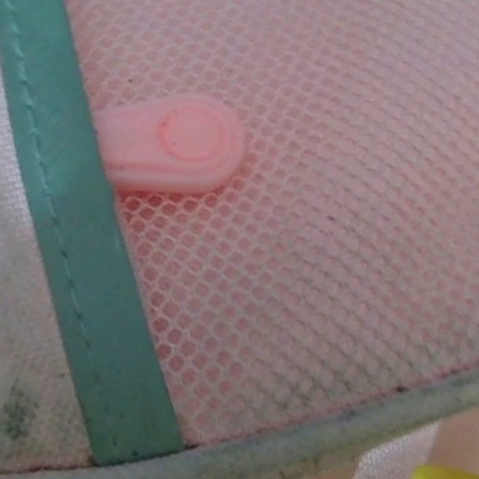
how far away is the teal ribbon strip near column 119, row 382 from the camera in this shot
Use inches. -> Around 2.7 inches.
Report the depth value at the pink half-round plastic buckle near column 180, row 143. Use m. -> Looks like 0.075 metres.
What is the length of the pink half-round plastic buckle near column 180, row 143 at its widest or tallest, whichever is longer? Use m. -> 0.019 metres, roughly.
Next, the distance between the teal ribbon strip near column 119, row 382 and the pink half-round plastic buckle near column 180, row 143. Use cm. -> Best guess: 3.2 centimetres.
